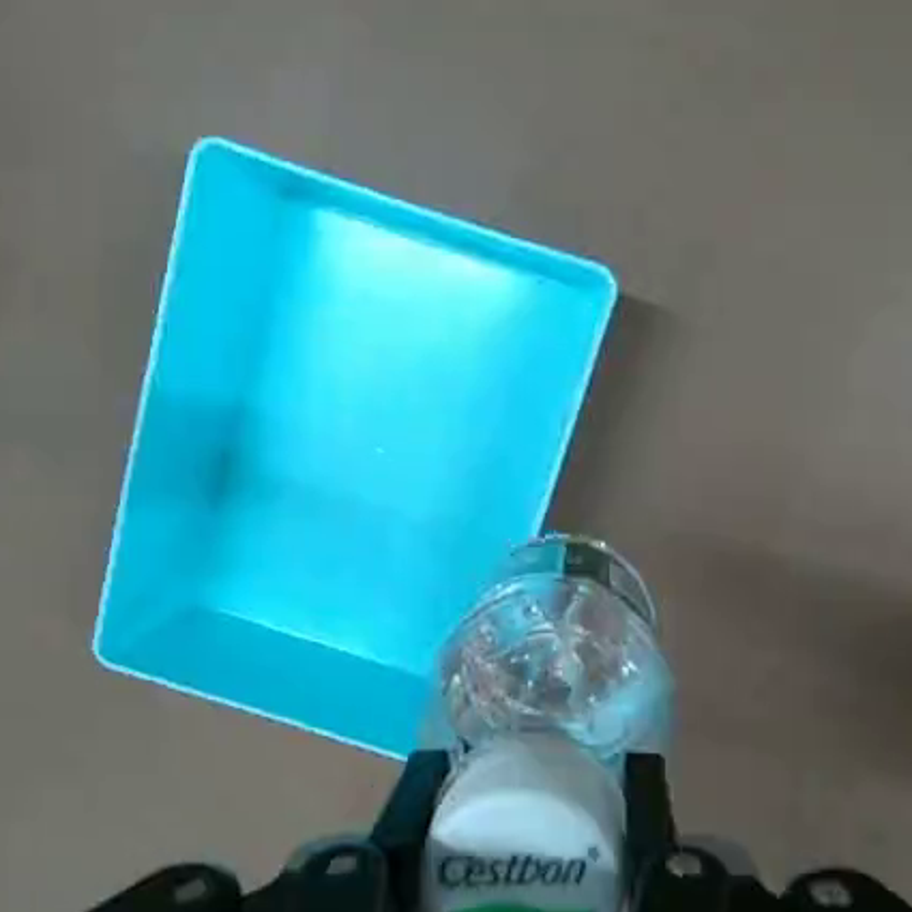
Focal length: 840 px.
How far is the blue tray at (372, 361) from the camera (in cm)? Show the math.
Real span ≈ 25.9 cm
Opposite edges: (142, 395), (540, 525)
Apparent span = sqrt((540 - 142)^2 + (525 - 395)^2) = 419 px
Depth = focal length * real span / apparent span = 840 * 25.9 / 419 = 51.9 cm
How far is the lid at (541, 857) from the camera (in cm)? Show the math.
Real span ≈ 2.8 cm
Opposite edges: (428, 857), (619, 857)
Apparent span = 619 - 428 = 191 px
Depth = focal length * real span / apparent span = 840 * 2.8 / 191 = 12.3 cm
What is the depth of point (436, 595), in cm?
60.0
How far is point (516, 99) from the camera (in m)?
0.53
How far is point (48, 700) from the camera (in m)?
0.63
